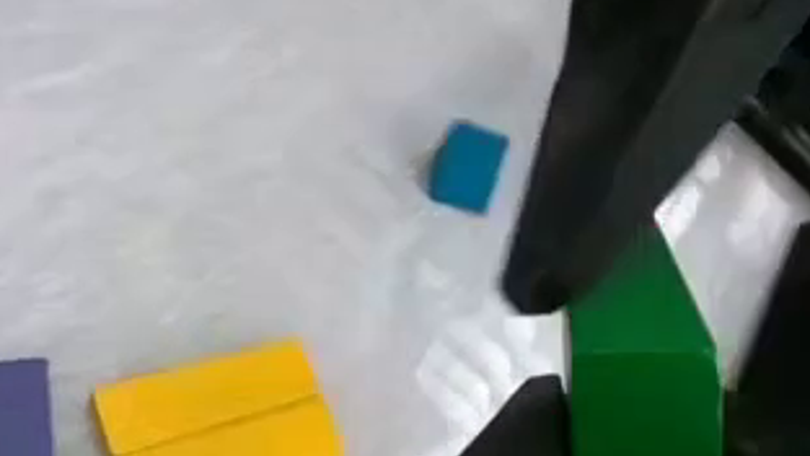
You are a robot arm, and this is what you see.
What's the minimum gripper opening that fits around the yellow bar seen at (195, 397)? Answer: Around 23 millimeters
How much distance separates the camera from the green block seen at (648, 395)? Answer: Around 79 millimeters
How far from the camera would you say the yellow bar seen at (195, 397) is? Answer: Around 295 millimeters
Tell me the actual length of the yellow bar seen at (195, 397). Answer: Around 73 millimeters
